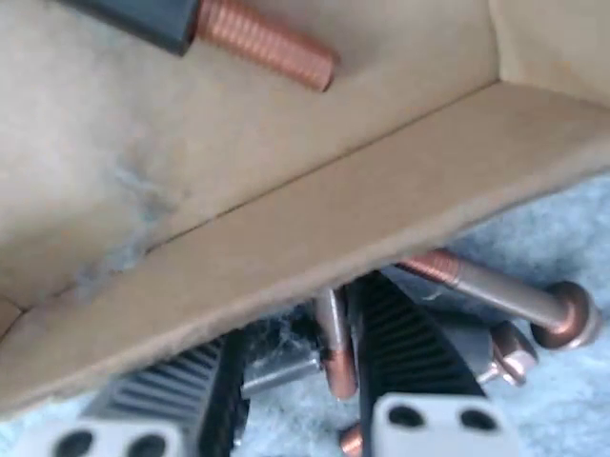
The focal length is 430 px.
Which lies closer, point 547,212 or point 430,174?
point 430,174

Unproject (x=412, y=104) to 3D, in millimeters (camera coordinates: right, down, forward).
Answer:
(27, -32, 108)

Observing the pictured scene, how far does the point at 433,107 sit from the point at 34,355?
118mm

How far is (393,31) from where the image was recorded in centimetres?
9.9

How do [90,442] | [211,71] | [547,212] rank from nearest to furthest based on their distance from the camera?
1. [90,442]
2. [211,71]
3. [547,212]

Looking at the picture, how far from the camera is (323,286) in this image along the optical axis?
8.6 cm

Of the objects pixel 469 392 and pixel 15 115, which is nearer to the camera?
pixel 469 392

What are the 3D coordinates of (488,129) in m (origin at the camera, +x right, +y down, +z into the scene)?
(0.040, -0.022, 0.094)

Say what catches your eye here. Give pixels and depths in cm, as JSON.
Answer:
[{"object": "long bolt", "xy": [496, 290], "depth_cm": 12.2}, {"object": "box wall", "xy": [381, 219], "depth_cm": 8.7}, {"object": "thin bolt", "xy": [335, 353], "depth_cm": 12.5}]

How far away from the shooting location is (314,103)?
0.106 m

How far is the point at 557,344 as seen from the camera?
129mm

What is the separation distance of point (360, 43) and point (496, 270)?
0.241 ft

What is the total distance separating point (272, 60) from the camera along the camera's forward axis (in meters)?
0.093

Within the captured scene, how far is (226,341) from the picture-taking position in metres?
0.102

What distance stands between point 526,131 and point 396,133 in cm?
3.2

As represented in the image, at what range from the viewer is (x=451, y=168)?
0.089 meters

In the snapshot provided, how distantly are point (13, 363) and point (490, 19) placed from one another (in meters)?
0.144

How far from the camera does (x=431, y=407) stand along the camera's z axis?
0.246 feet
